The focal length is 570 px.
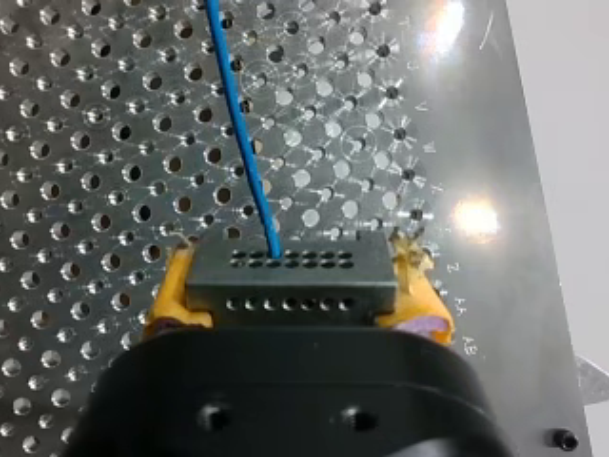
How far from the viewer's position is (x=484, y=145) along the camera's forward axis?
279mm

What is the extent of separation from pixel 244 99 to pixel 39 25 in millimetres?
102

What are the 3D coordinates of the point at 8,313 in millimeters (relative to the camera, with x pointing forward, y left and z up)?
(276, 145, -42)

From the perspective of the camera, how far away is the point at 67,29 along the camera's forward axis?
0.881ft

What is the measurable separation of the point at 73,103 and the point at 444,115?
0.589 ft

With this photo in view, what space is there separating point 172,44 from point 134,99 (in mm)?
32

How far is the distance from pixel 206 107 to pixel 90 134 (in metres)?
0.057

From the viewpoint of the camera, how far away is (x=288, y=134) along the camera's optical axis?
0.275 metres

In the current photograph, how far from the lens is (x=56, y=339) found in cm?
27.8

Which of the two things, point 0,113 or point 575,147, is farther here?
point 575,147

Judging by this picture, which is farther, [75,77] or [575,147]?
[575,147]

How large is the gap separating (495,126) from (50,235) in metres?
0.222

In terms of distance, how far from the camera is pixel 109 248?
0.905ft

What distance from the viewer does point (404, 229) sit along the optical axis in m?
0.281

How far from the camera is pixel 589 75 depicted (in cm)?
28.8

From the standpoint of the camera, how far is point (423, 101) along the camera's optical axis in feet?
0.908

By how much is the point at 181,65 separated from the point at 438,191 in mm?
138

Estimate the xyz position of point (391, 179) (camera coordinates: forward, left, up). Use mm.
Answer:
(278, -42, 24)

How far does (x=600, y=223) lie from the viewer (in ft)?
0.973

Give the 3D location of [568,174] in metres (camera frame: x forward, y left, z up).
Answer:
(0.291, -0.132, 0.027)
